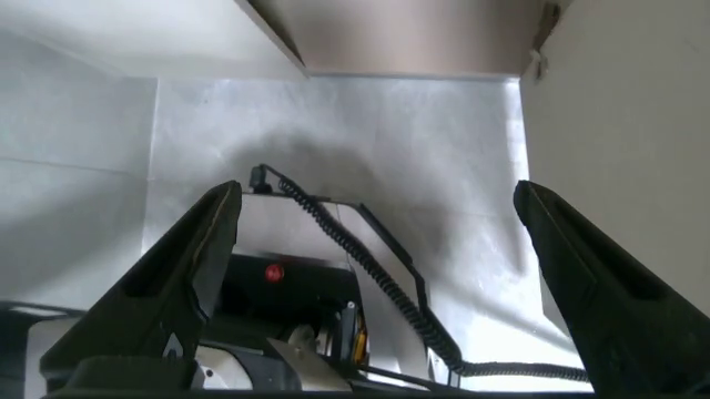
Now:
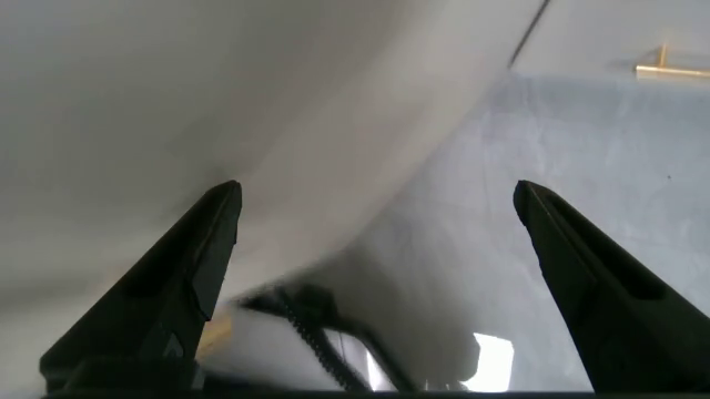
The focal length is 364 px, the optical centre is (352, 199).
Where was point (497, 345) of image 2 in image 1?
[533, 342]
